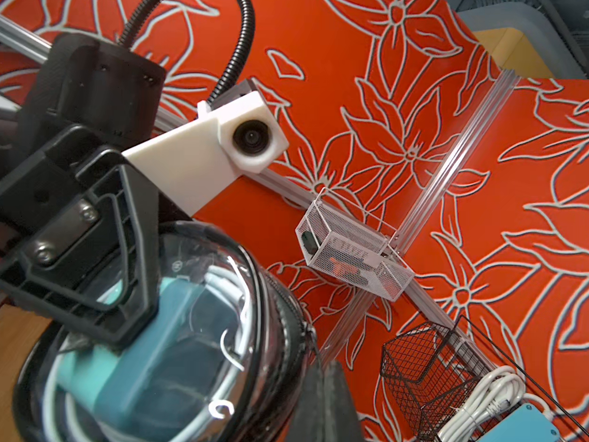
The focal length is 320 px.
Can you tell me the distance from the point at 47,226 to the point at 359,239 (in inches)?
27.21

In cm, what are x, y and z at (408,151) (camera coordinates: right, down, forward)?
(28.9, -16.6, 76.4)

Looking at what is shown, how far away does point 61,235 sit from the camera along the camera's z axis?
0.478 feet

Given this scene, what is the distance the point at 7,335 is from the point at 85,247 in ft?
2.045

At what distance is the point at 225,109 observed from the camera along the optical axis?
0.176 metres

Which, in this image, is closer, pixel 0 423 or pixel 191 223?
pixel 191 223

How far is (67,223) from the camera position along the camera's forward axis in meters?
0.147

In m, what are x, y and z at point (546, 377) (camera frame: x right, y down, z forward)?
(0.404, 0.233, 0.481)

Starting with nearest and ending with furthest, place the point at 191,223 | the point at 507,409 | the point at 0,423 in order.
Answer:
the point at 191,223 → the point at 507,409 → the point at 0,423

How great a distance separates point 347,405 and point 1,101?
34.9cm

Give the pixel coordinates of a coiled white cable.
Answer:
(76, 432)

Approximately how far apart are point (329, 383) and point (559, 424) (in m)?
0.582

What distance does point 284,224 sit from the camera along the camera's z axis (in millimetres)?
772

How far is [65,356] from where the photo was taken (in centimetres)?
12.6

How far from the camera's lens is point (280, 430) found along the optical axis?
0.127 m

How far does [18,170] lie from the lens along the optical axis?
0.150 m

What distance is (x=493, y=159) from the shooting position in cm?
70.4

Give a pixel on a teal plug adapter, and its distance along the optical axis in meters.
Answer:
(138, 365), 0.112 meters

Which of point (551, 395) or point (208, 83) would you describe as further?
point (208, 83)
